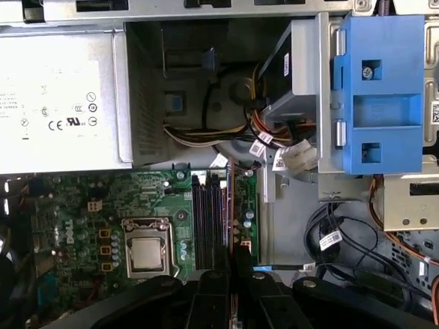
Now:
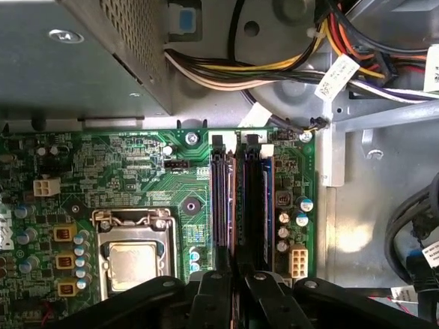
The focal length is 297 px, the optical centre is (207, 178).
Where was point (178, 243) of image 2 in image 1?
[173, 238]
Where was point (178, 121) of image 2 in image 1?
[172, 164]
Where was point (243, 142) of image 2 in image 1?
[211, 178]
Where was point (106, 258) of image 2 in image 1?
[130, 248]
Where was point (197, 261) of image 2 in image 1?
[185, 249]
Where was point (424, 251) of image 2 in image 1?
[320, 241]
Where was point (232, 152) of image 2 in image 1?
[204, 184]
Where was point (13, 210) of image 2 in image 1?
[74, 219]
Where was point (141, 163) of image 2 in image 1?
[151, 190]
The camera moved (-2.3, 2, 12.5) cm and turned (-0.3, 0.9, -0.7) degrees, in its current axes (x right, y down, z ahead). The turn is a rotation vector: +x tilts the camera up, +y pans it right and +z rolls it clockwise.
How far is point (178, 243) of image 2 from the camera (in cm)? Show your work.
Match in image 1: (173, 238)
Lens distortion: small
Without the rotation = (173, 238) rotated by (0.3, -0.9, 0.7) degrees = (168, 236)
Disparity in x = 168 − 178 = -10 px
Pixels from centre = 168 − 207 = -39 px
Depth = (focal length × move right − pixels from centre × move ahead) ÷ disparity = (297 × (-2.3) − (-39) × 12.5) ÷ (-10) = (-683.1 − (-487.5)) ÷ (-10) = -195.6 ÷ (-10) = 19.6 cm
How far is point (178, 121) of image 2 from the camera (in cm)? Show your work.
Match in image 1: (172, 164)
Lens distortion: small
Without the rotation = (172, 164) rotated by (0.3, -0.9, 0.7) degrees = (167, 162)
Disparity in y = 162 − 121 = 41 px
Pixels from centre = 162 − 178 = -16 px
Depth = (focal length × move down − pixels from centre × move ahead) ÷ disparity = (297 × 2 − (-16) × 12.5) ÷ 41 = (594 − (-200)) ÷ 41 = 794 ÷ 41 = 19.4 cm
